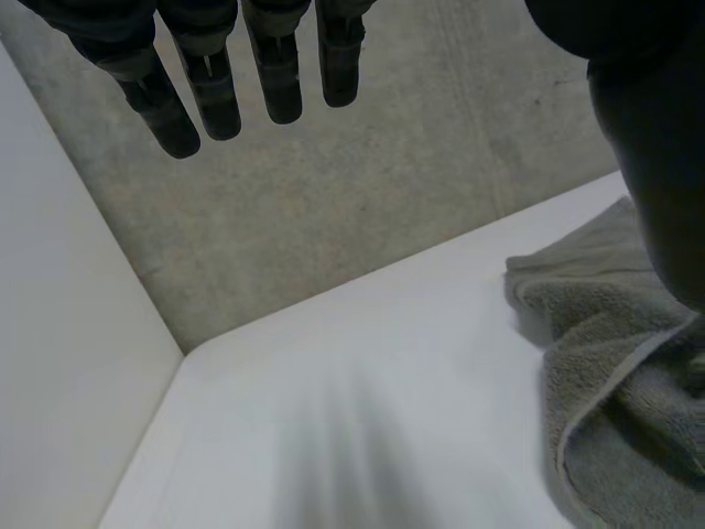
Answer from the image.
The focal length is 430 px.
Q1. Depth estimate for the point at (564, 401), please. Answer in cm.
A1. 26.8 centimeters

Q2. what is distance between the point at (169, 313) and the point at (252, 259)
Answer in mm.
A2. 160 millimeters

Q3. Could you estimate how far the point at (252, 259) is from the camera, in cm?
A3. 67.6 centimeters

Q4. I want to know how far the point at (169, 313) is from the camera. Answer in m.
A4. 0.683 meters

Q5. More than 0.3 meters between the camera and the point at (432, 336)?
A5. yes

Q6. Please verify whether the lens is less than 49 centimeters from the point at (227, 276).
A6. no

